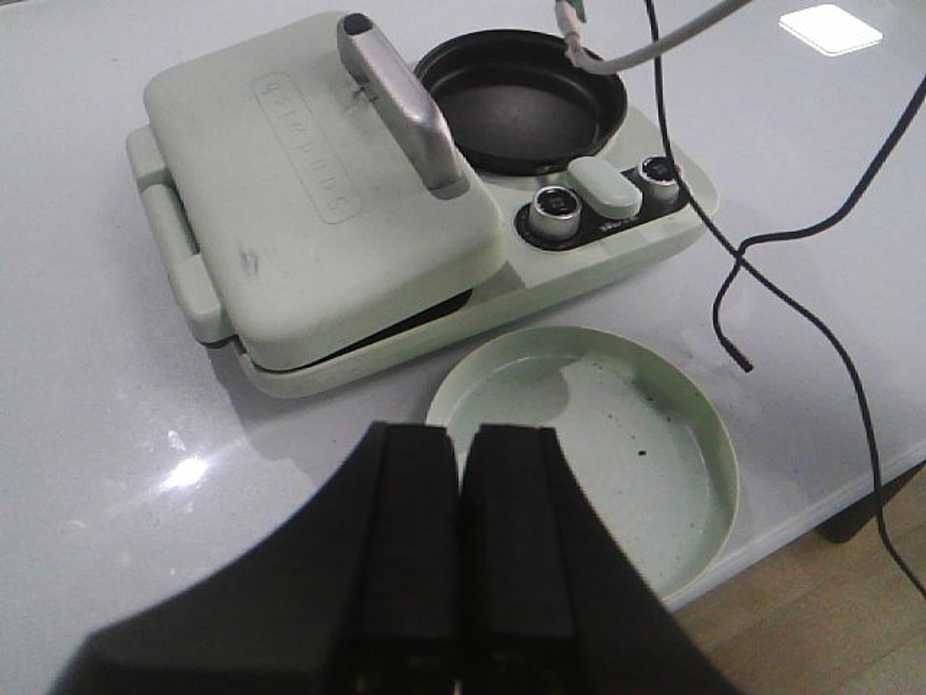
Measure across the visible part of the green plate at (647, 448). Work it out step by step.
True size ≈ 18.1 cm
Edges: (475, 350), (731, 524)
Size in pixels = √((731 − 475)² + (524 − 350)²) = 310 px
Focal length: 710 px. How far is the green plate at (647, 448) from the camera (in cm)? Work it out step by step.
Distance = focal length × true size / size in pixels = 710 × 18.1 / 310 = 41.5 cm
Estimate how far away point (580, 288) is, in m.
0.48
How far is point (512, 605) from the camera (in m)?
0.07
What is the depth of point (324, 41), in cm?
50.0
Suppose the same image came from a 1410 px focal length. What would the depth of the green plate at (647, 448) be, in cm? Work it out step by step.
Distance = focal length × true size / size in pixels = 1410 × 18.1 / 310 = 82.3 cm
